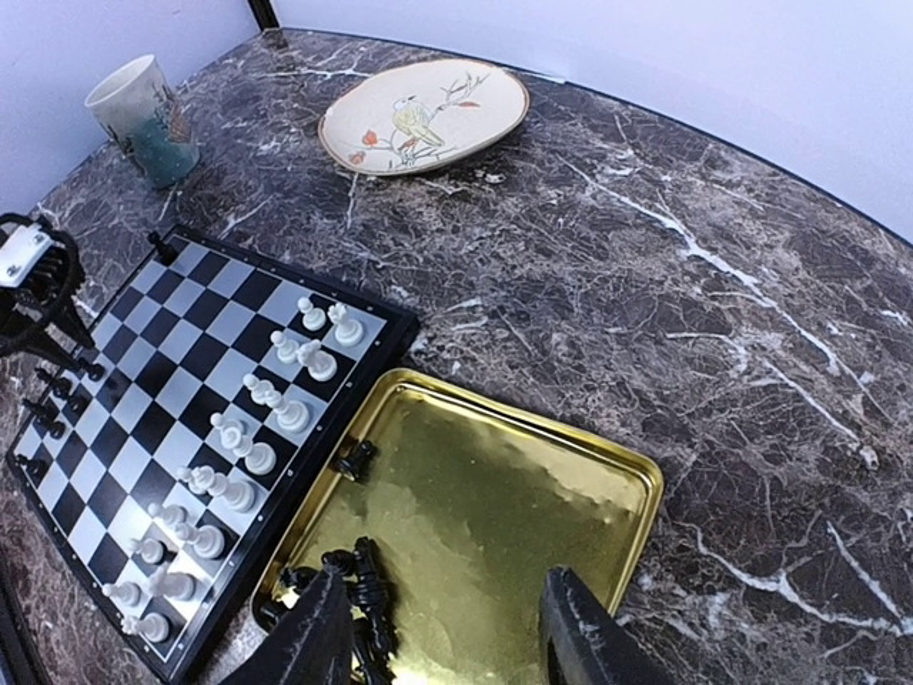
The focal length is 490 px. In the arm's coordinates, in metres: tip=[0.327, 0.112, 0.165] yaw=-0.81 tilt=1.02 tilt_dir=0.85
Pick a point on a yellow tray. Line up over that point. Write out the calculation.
Yellow tray: at (482, 493)
Going straight down, the gripper lands at: (490, 610)
Error right in the image ~ -0.002 m
Error up in the image ~ 0.064 m
Image right, in the arm's axes = (cos(yaw), sin(yaw)) = (cos(-0.81), sin(-0.81)) = (0.689, -0.724)
Image up, in the arm's axes = (-sin(yaw), cos(yaw)) = (0.724, 0.689)
Move = error right * image right + error up * image up = -0.002 * (0.689, -0.724) + 0.064 * (0.724, 0.689) = (0.045, 0.046) m
Goal = tip + move = (0.327, 0.112) + (0.045, 0.046) = (0.372, 0.158) m
Distance to move = sqrt(0.045**2 + 0.046**2) = 0.064 m
Lined up to begin with (within 0.02 m)? 0.064 >= 0.02, so no
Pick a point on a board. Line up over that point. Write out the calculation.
Board: at (179, 338)
Going straight down, the gripper lands at: (490, 610)
Error right in the image ~ -0.224 m
Error up in the image ~ 0.177 m
Image right, in the arm's axes = (cos(yaw), sin(yaw)) = (cos(-0.81), sin(-0.81)) = (0.689, -0.724)
Image up, in the arm's axes = (-sin(yaw), cos(yaw)) = (0.724, 0.689)
Move = error right * image right + error up * image up = -0.224 * (0.689, -0.724) + 0.177 * (0.724, 0.689) = (-0.026, 0.284) m
Goal = tip + move = (0.327, 0.112) + (-0.026, 0.284) = (0.301, 0.396) m
Distance to move = sqrt((-0.026)**2 + 0.284**2) = 0.285 m
Lined up to begin with (within 0.02 m)? 0.285 >= 0.02, so no
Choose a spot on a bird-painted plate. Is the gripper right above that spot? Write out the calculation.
Bird-painted plate: at (417, 117)
Going straight down, the gripper lands at: (490, 610)
Error right in the image ~ -0.046 m
Error up in the image ~ 0.413 m
Image right, in the arm's axes = (cos(yaw), sin(yaw)) = (cos(-0.81), sin(-0.81)) = (0.689, -0.724)
Image up, in the arm's axes = (-sin(yaw), cos(yaw)) = (0.724, 0.689)
Move = error right * image right + error up * image up = -0.046 * (0.689, -0.724) + 0.413 * (0.724, 0.689) = (0.267, 0.318) m
Goal = tip + move = (0.327, 0.112) + (0.267, 0.318) = (0.594, 0.430) m
Distance to move = sqrt(0.267**2 + 0.318**2) = 0.415 m
Lined up (within 0.02 m)? 0.415 >= 0.02, so no
